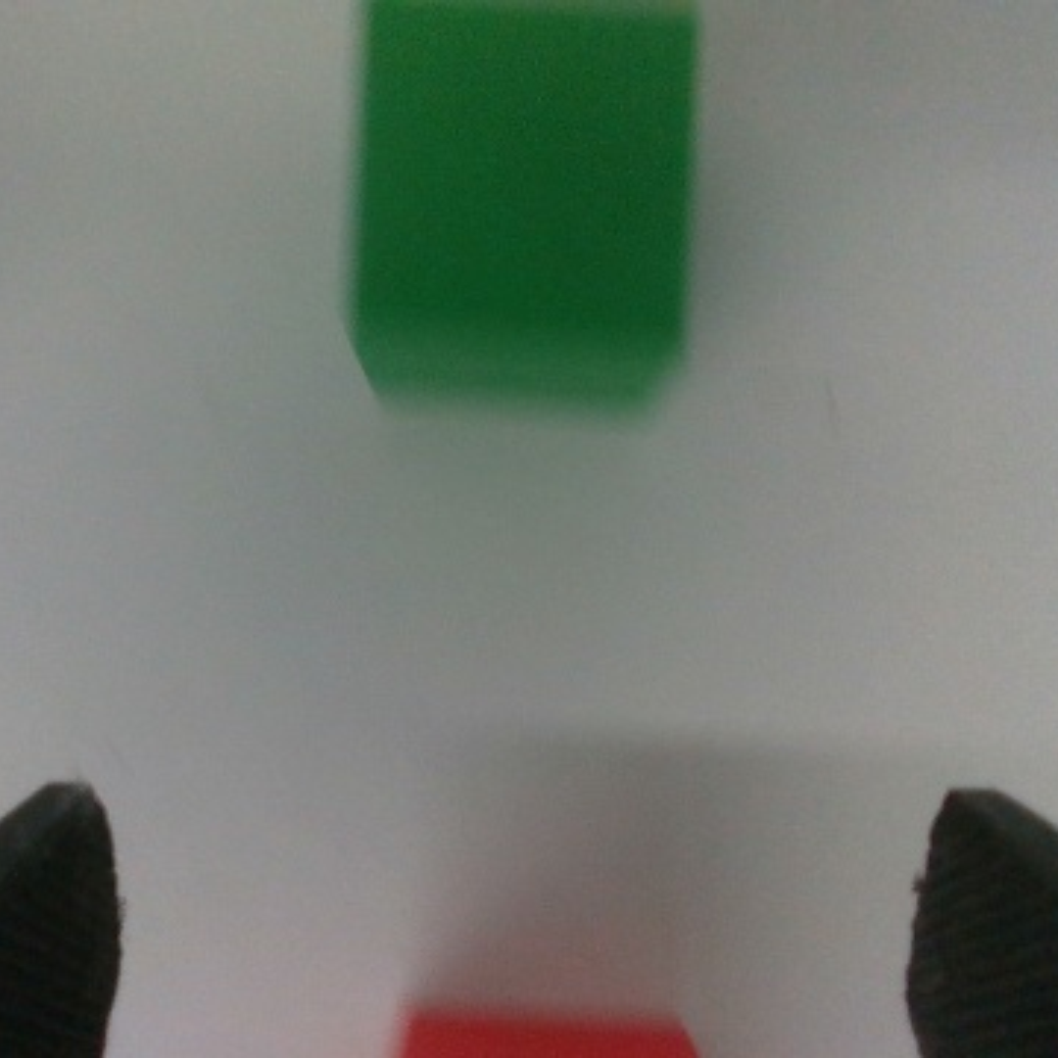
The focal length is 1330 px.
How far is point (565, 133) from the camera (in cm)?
19.4
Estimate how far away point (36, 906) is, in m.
0.099
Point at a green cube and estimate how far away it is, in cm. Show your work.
Pixel: (524, 204)
Endpoints: (355, 193), (693, 208)
Size in pixels = √((693 - 355)² + (208 - 193)²) = 338 px
Actual size ≈ 4.9 cm
Depth = focal length · actual size / size in pixels = 1330 · 4.9 / 338 = 19.3 cm
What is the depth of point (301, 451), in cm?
24.6
